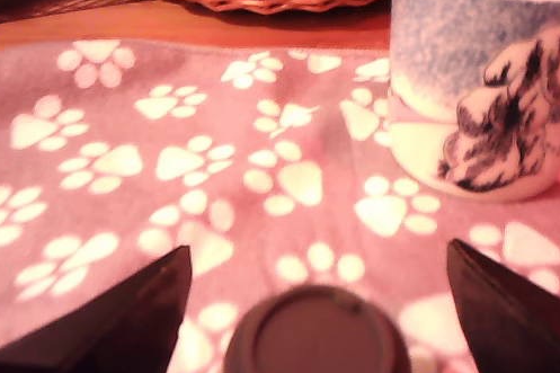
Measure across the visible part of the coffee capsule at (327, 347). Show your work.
True size ≈ 3.4 cm
Endpoints: (229, 347), (406, 347)
Size in pixels = 406 - 229 = 177 px
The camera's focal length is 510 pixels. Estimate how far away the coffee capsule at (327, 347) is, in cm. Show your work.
Distance from the camera = focal length × true size / size in pixels = 510 × 3.4 / 177 = 9.8 cm
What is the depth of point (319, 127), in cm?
22.1
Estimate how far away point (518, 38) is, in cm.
14.7
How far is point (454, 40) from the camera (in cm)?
15.7
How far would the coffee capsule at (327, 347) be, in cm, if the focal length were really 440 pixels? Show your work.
Distance from the camera = focal length × true size / size in pixels = 440 × 3.4 / 177 = 8.5 cm
